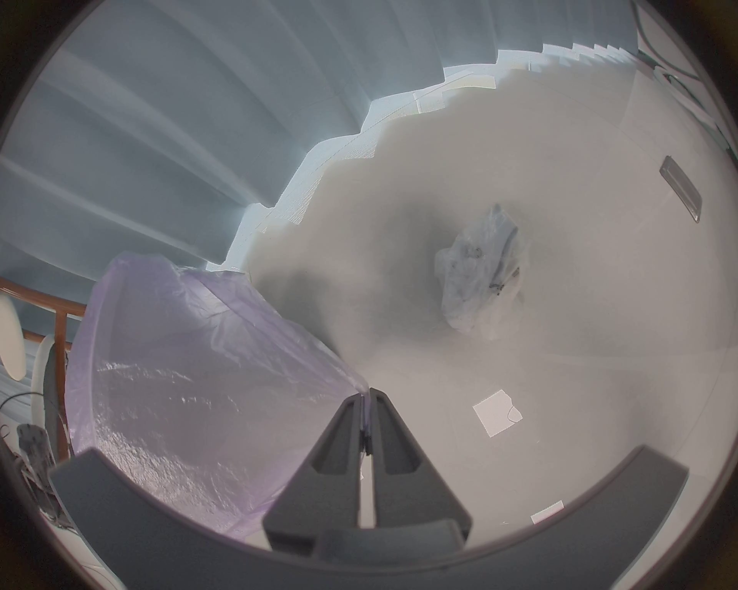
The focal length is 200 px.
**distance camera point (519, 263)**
~121mm

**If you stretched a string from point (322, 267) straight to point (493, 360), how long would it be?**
~263mm

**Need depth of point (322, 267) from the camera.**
~307mm

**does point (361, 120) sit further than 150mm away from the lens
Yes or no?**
Yes

